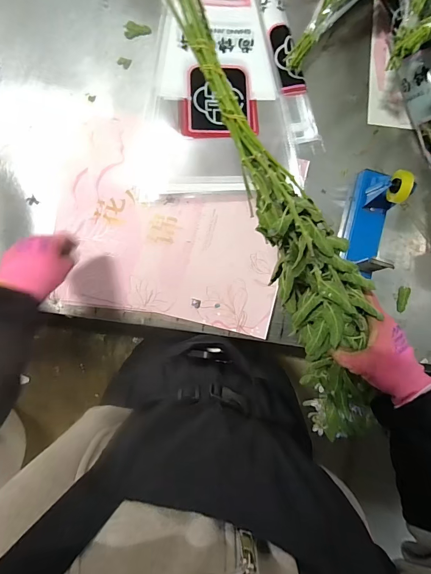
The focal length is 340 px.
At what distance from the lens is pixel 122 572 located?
20.1 cm

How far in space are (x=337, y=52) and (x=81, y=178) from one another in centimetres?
60.6

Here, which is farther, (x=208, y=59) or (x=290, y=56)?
(x=290, y=56)

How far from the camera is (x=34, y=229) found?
63.7cm

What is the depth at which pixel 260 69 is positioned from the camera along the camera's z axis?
60.1cm

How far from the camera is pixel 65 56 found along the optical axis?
0.616 m

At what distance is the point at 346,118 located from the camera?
670 millimetres

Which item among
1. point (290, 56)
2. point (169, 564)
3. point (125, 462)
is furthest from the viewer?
point (290, 56)

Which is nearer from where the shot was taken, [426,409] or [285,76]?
[426,409]

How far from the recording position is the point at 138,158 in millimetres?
616

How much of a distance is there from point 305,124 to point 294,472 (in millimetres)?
564

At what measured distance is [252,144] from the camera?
35.0 cm

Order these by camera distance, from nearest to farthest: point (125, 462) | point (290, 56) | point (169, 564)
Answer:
point (169, 564) → point (125, 462) → point (290, 56)

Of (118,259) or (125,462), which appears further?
(118,259)

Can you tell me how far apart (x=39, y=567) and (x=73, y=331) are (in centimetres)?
131.3

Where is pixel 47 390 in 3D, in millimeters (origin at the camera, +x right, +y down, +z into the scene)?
(-667, 404, 1441)

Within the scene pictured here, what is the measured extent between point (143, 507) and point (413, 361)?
332mm

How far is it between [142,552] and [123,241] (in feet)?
1.637

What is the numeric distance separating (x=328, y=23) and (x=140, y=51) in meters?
0.351

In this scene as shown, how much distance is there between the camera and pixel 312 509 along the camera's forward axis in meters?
0.270

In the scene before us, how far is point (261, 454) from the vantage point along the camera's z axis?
31.6 cm

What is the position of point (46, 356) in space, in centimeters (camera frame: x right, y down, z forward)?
(-66.5, 26.9, 142.2)

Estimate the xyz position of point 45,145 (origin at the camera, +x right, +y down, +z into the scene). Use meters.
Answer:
(-0.312, -0.263, 0.626)
